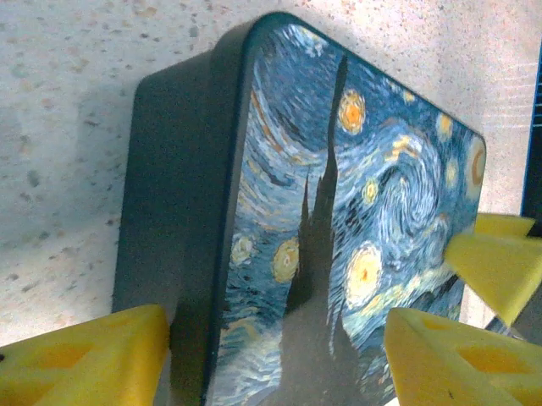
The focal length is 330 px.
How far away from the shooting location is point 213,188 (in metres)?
0.075

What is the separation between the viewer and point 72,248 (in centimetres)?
11.9

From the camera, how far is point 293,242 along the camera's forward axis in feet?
0.281

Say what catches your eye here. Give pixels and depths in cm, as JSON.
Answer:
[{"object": "painted lid", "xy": [365, 203], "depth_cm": 10.8}]

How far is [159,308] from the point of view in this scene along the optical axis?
0.088m

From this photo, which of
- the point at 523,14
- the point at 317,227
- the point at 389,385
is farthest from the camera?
the point at 523,14

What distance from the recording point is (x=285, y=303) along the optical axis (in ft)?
0.286

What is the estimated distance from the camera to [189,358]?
78mm

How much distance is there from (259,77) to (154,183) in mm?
49

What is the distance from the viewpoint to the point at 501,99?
0.436 metres

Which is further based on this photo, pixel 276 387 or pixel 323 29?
pixel 323 29

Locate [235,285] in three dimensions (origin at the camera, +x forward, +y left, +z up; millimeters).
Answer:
(75, 8, -19)

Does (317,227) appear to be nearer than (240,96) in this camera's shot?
No

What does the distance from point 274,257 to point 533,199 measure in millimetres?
738

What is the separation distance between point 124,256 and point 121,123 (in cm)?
5.0

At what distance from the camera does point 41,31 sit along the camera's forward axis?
10.5 centimetres

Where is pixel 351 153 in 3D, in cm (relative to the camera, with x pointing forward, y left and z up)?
(9.9, -2.4, 1.5)

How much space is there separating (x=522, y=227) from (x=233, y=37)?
0.210 m
